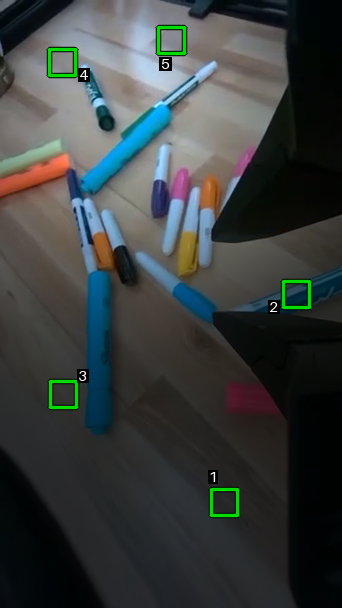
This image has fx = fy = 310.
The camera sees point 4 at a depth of 43.4 cm.
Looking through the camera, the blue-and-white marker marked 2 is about 20.1 cm away.
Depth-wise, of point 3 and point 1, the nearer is point 1.
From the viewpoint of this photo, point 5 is 39.0 cm away.
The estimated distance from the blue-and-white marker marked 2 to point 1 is 13.3 cm.
